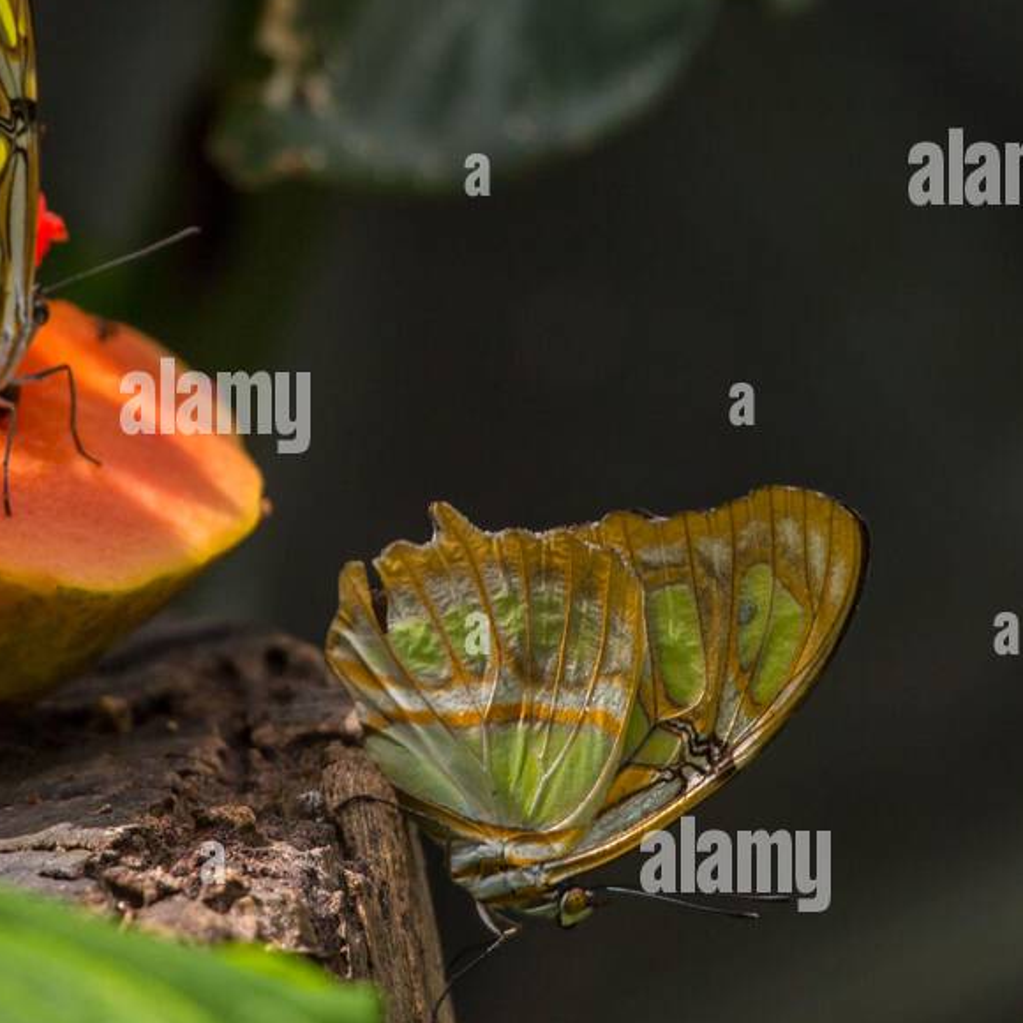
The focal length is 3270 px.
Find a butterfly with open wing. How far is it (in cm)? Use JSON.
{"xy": [584, 676], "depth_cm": 30.0}
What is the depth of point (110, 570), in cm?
30.8
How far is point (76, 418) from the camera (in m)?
0.33
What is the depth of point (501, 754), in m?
0.30
